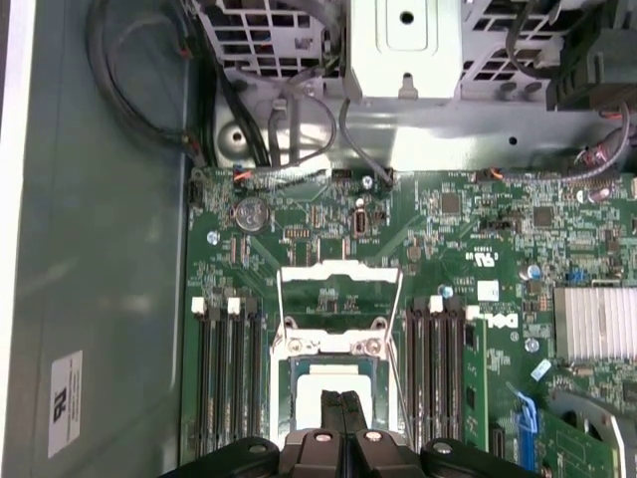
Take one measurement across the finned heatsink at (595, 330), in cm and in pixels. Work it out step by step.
Actual span ≈ 4.2 cm
Opposite edges: (595, 288), (595, 359)
Span in the image = 359 − 288 = 71 px
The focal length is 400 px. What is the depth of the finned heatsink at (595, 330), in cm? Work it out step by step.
Distance = focal length × actual span / span in the image = 400 × 4.2 / 71 = 23.7 cm
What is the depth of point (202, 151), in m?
0.237
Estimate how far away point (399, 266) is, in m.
0.241
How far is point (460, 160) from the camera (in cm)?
26.1
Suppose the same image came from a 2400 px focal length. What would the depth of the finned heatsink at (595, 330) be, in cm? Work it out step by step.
Distance = focal length × actual span / span in the image = 2400 × 4.2 / 71 = 142.0 cm
